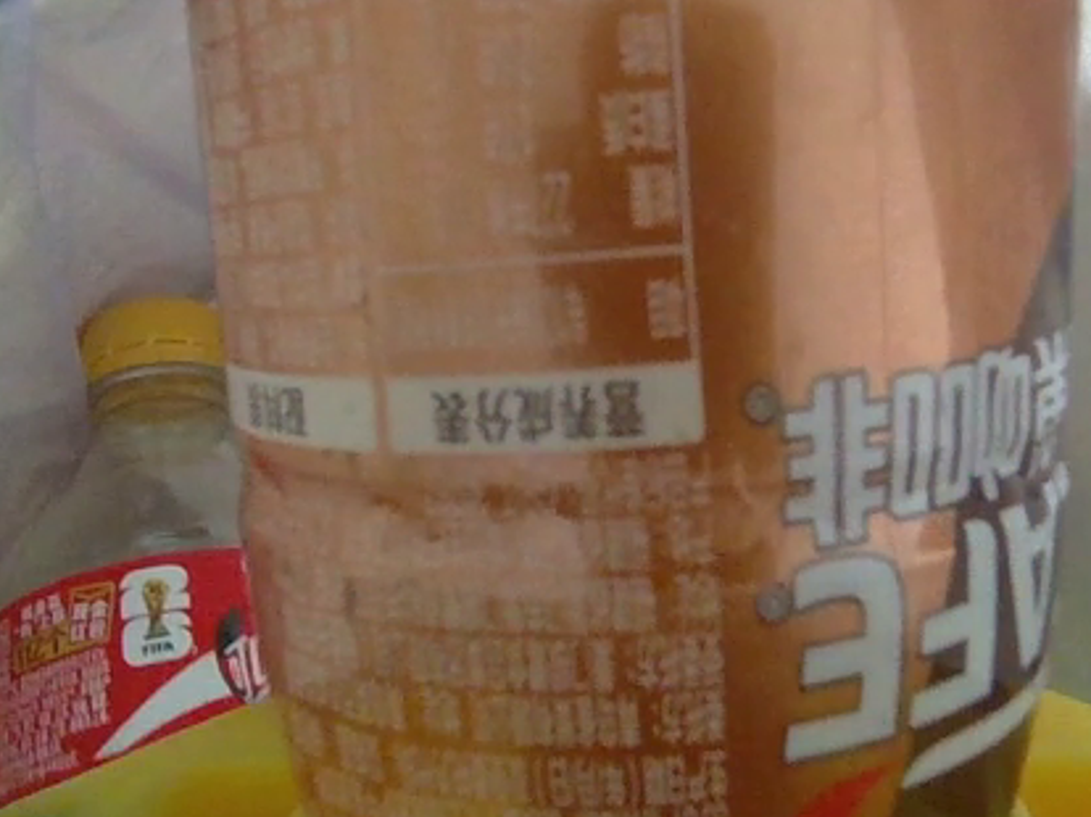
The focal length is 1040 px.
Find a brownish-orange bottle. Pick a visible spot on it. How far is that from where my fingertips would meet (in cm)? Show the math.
Where the fingertips would meet: at (657, 714), depth ≈ 9.3 cm
Brownish-orange bottle: at (633, 22), depth ≈ 4.4 cm
Forward = object depth - fingertip depth = 4.4 - 9.3 = -4.9 cm
Right of the fingertips ≈ -0.2 cm
Down from the fingertips ≈ -4.8 cm
Straight-line distance = sqrt(forward^2 + right^2 + down^2) = sqrt((-4.9)^2 + (-0.2)^2 + (-4.8)^2) = 6.9 cm
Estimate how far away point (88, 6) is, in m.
0.140
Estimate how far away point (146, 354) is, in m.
0.204
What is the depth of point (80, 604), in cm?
16.1
